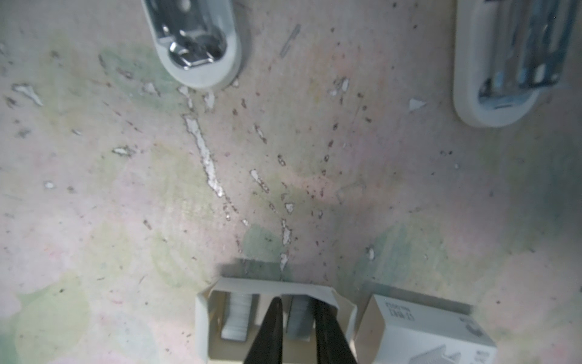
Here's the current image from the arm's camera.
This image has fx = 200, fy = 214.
the surface at (342,50) ↔ the surface at (210,149) distance (cm) = 6.3
the surface at (155,117) depth estimate (cm) = 8.1
camera-to-surface at (434,287) distance (cm) = 10.1
the white printed sleeve seen at (418,331) → the surface at (448,39) length (cm) = 11.0
camera range to the white printed sleeve seen at (418,331) (cm) = 8.7
the surface at (448,39) depth estimate (cm) = 7.7
camera depth of the surface at (210,149) (cm) = 8.4
the surface at (212,41) z distance from camera (cm) = 6.8
